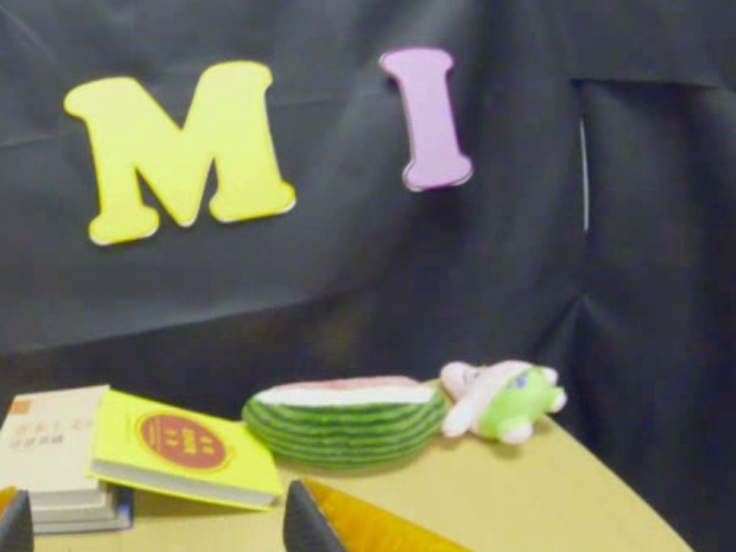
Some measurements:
the surface at (329, 299) range from camera: 0.952 m
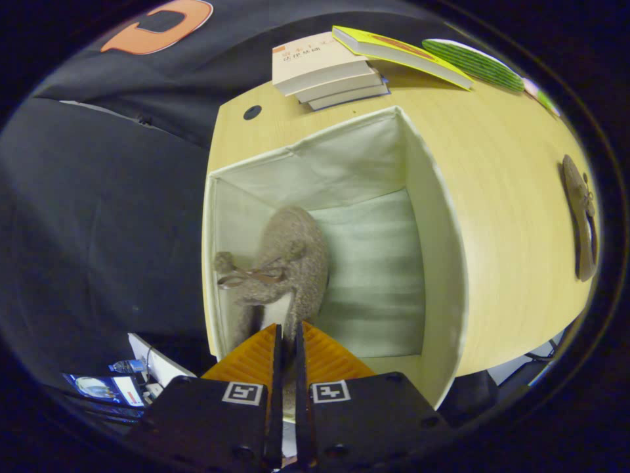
the surface at (380, 230) range from camera: 0.277 m
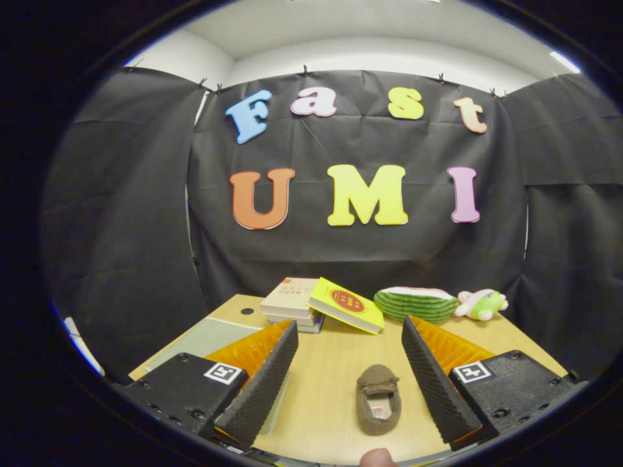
the surface at (375, 287) range from camera: 0.904 m
